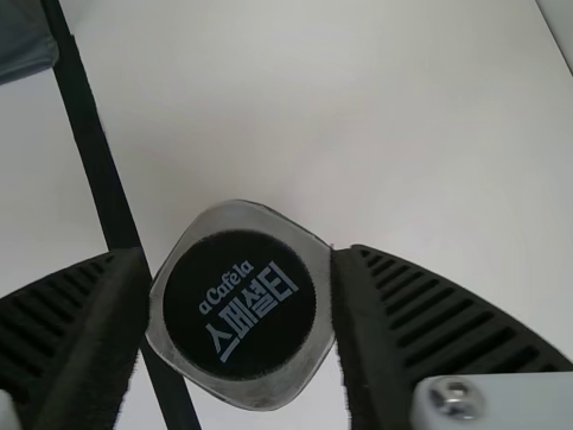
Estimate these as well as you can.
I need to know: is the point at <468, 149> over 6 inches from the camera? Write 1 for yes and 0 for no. 1
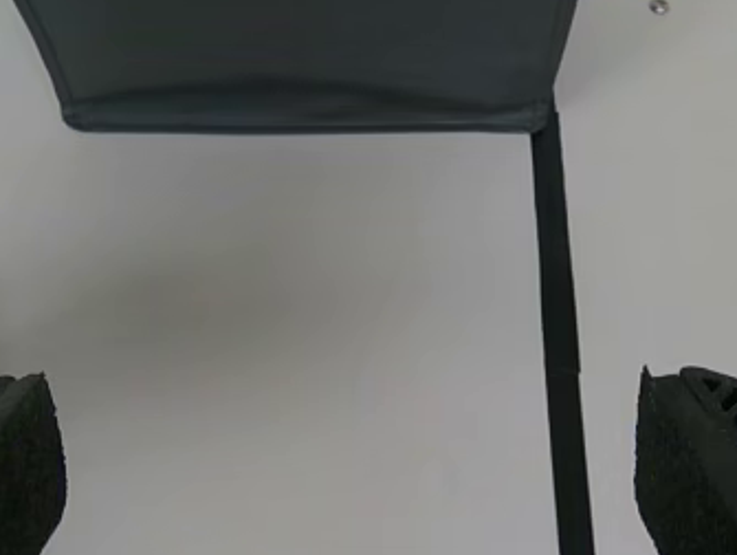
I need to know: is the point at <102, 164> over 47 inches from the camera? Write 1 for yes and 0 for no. 0
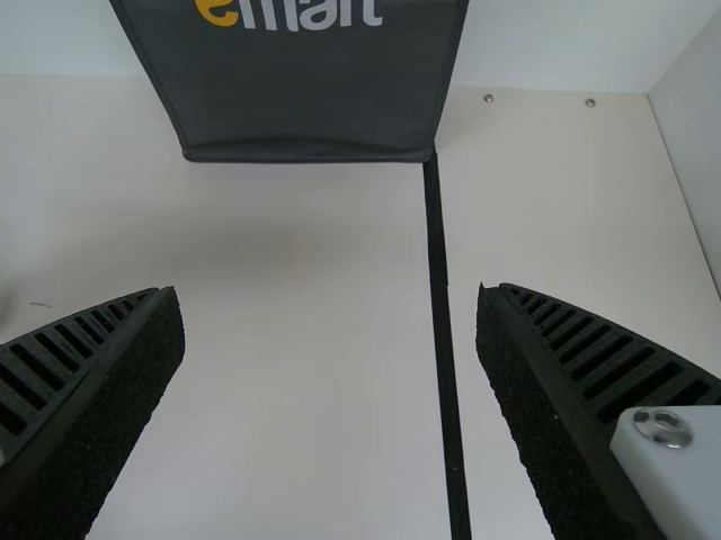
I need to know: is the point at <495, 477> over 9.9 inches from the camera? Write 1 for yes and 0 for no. 1
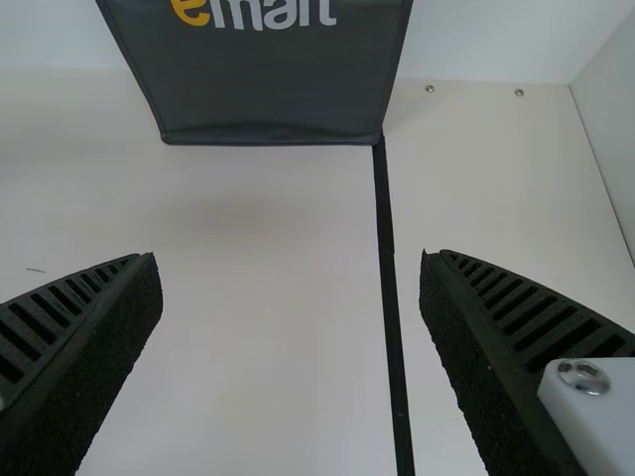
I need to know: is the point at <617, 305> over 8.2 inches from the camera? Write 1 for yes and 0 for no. 1
